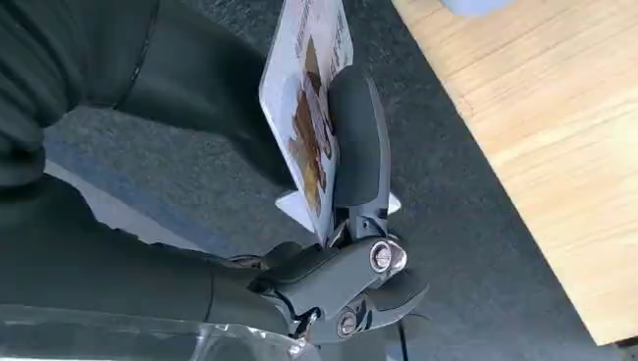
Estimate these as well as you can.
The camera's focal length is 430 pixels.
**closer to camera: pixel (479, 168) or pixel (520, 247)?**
pixel (479, 168)

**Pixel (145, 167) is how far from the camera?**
about 125 centimeters

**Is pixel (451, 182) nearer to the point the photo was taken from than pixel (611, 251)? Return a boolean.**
false

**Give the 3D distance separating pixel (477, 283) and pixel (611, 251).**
about 155 centimeters

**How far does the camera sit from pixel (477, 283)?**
about 177 centimeters

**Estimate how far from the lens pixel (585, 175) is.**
about 27 centimeters

